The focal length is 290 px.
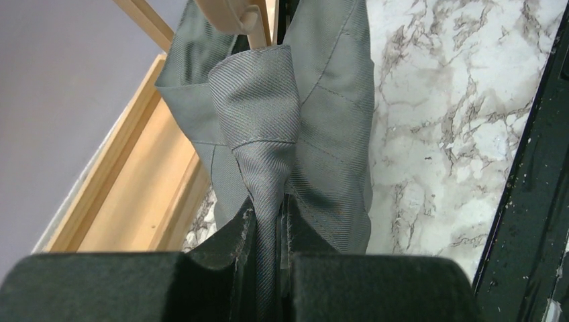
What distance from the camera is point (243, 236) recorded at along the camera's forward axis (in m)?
0.090

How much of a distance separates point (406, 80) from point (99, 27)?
604mm

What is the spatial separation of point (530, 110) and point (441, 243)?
0.701 feet

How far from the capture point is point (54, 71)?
1.792 ft

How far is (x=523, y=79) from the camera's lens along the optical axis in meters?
0.394

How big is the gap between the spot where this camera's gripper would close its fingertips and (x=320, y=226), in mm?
31

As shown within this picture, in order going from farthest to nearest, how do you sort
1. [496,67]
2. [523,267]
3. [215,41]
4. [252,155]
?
[496,67]
[523,267]
[215,41]
[252,155]

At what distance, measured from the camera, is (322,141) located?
174 mm

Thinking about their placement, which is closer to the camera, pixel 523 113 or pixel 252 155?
pixel 252 155

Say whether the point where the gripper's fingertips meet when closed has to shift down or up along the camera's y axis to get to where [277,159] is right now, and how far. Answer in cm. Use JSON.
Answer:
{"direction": "up", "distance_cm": 2.1}

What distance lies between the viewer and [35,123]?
0.550 metres

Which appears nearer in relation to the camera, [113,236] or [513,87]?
[513,87]

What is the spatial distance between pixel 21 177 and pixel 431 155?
735mm

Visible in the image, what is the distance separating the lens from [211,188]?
505 mm

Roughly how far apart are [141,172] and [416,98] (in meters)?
0.513

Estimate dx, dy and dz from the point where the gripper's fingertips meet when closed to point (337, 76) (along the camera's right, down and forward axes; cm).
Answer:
(4.1, -7.8, 4.5)

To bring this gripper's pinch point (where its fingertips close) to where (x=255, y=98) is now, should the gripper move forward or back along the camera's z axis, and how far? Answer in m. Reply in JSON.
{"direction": "back", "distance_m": 0.036}

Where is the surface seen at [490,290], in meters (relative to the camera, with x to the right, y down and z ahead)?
(0.228, 0.141, 0.321)

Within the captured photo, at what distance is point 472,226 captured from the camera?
350 millimetres

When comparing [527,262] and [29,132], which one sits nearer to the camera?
[527,262]

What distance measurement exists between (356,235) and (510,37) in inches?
17.20

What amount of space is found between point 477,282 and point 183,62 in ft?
1.233

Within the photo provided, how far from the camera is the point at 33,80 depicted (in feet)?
1.724

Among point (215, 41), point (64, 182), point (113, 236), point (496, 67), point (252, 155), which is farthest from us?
point (64, 182)

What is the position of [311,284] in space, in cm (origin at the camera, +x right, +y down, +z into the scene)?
(0.3, 1.3, 3.1)

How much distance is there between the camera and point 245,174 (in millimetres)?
115

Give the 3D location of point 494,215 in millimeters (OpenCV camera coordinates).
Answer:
(250, 61, 346)
